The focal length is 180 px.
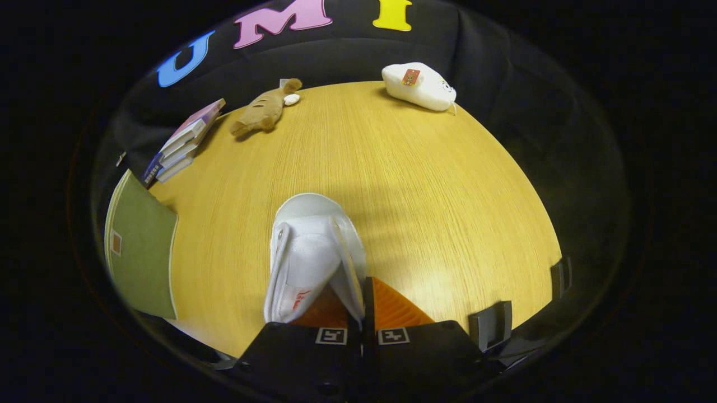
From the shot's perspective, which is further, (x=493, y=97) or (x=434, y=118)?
(x=493, y=97)

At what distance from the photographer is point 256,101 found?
317mm

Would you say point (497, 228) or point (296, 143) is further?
point (296, 143)

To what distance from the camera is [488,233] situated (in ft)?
0.661

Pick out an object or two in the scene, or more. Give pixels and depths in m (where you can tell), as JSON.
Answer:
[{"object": "green flat panel", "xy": [140, 246]}, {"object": "white plush toy", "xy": [420, 84], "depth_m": 0.275}, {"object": "brown plush toy", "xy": [264, 111], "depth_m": 0.304}, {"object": "white shoe", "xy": [311, 251]}, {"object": "wooden table", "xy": [425, 191], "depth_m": 0.238}]

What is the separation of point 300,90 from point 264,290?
2.146 feet

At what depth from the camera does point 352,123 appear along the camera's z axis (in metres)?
0.328

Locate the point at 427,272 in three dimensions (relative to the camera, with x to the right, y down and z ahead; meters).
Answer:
(0.070, 0.081, 0.184)

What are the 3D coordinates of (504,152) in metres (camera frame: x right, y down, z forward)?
(0.295, -0.135, 0.287)

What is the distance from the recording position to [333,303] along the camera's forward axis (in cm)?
10.1

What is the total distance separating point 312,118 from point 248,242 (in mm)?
314

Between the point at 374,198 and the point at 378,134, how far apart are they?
0.157 metres

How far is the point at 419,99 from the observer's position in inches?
12.52

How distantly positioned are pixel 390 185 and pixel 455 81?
83.3 cm

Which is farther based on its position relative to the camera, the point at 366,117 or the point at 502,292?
the point at 366,117

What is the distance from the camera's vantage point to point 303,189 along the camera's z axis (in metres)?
0.248

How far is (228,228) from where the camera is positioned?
0.724 feet

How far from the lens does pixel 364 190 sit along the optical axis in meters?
0.242
